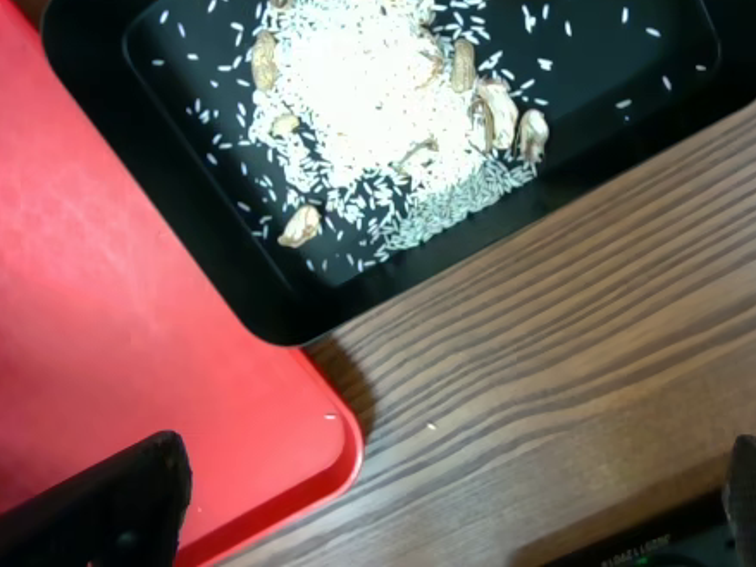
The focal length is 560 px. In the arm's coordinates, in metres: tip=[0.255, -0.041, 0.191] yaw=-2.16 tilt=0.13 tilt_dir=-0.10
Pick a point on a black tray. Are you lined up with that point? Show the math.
Black tray: pixel (696, 73)
Where the gripper would land: (482, 203)
Offset right in the picture ≈ 0.098 m
Offset up in the picture ≈ 0.064 m
Picture right, in the arm's axes = (cos(yaw), sin(yaw)) = (cos(-2.16), sin(-2.16)) = (-0.556, -0.831)
Picture up, in the arm's axes = (-sin(yaw), cos(yaw)) = (0.831, -0.556)
Move = offset right · picture right + offset up · picture up = 0.098 · (-0.556, -0.831) + 0.064 · (0.831, -0.556) = (-0.001, -0.117) m
New position = tip + move = (0.255, -0.041) + (-0.001, -0.117) = (0.254, -0.158) m
Length of the move = √((-0.001)² + (-0.117)²) = 0.117 m
Lined up (within 0.02 m)? 0.117 ≥ 0.02, so no
